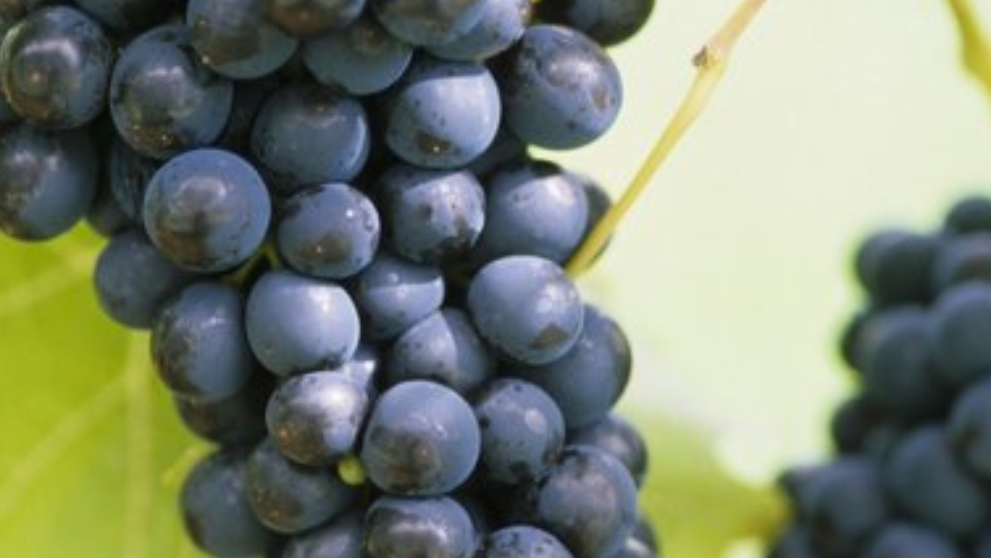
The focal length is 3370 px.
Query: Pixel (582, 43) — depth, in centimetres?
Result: about 38.9 cm
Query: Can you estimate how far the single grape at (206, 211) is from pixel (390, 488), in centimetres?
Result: about 3.7 cm
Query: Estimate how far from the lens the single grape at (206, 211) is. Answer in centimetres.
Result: about 37.6 cm
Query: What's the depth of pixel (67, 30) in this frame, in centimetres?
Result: about 38.3 cm
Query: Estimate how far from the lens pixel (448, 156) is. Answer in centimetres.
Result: about 38.1 cm
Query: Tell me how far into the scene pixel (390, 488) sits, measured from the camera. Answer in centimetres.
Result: about 38.0 cm
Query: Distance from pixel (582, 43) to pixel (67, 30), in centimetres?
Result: about 5.9 cm
